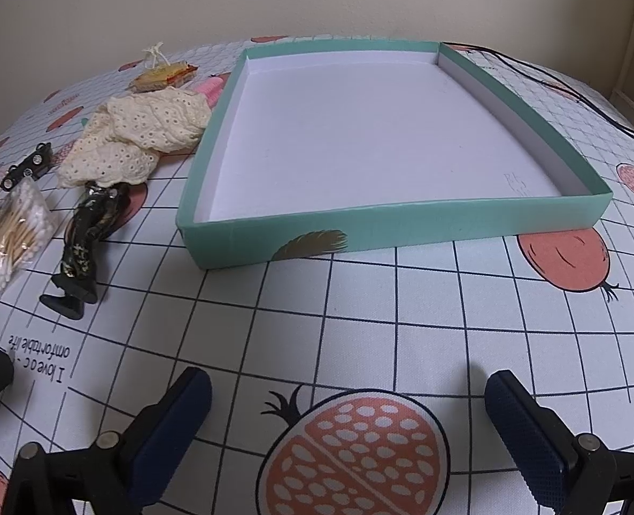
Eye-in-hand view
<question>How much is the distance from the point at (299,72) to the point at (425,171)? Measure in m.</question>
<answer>~0.209 m.</answer>
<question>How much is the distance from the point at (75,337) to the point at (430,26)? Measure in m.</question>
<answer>~0.626 m.</answer>
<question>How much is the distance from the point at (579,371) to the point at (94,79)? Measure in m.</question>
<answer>~0.836 m.</answer>
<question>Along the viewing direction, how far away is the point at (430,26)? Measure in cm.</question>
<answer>~44.4 cm.</answer>
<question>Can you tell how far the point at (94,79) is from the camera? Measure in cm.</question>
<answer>~50.5 cm.</answer>
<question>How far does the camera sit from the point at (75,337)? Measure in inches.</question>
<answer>~5.2 in.</answer>
